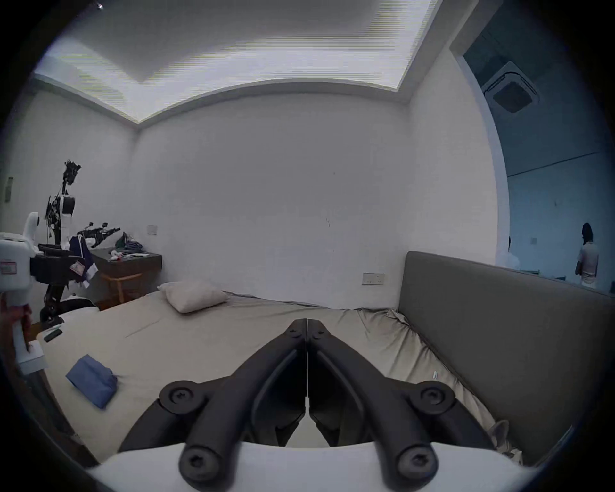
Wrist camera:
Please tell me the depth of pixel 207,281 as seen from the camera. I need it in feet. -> 4.8 feet.
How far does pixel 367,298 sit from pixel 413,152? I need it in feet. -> 4.2 feet.
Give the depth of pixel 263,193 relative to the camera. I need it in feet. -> 4.5 feet.
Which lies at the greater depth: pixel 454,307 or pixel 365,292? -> Pixel 365,292.
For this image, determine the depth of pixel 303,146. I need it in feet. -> 4.3 feet.
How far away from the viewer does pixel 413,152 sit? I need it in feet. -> 4.1 feet.
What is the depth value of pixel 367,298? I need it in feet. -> 4.5 feet.
